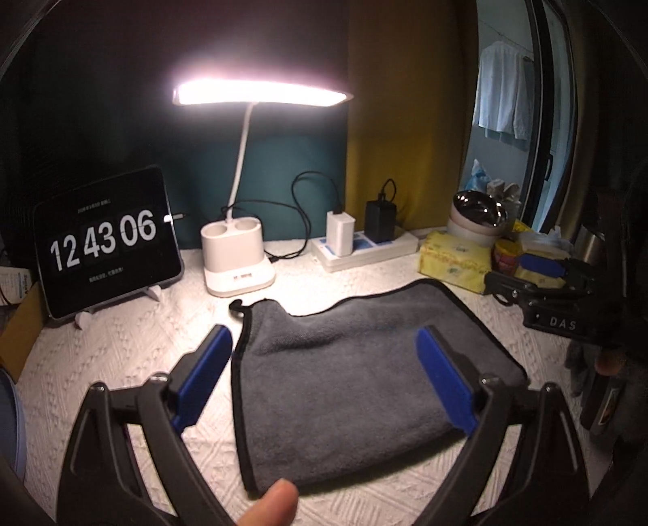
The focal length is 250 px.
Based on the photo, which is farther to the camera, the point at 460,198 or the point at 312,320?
the point at 460,198

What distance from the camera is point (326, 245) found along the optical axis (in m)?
0.407

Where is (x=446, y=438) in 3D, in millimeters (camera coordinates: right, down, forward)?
(112, 159, 159)

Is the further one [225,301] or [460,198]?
[460,198]

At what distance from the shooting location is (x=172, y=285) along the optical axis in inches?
12.74

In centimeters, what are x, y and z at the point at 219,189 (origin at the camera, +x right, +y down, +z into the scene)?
(-16.0, -11.3, 35.6)

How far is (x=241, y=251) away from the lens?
34.8 cm

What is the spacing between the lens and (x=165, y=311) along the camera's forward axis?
279 millimetres

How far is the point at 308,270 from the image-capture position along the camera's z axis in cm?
38.5

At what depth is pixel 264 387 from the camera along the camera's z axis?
201 millimetres

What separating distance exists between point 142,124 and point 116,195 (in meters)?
0.115

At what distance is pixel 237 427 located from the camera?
0.161m

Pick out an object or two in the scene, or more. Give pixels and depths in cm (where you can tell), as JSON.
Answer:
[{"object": "white textured tablecloth", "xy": [122, 348], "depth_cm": 21.2}, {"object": "grey towel", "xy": [357, 372], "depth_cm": 21.9}, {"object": "tablet clock", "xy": [105, 243]}]

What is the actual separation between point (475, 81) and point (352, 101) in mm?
270

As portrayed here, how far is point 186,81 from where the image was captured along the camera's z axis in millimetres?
118

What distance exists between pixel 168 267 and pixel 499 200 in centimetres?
62.8

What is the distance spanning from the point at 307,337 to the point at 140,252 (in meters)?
0.268

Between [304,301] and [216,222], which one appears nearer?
[304,301]
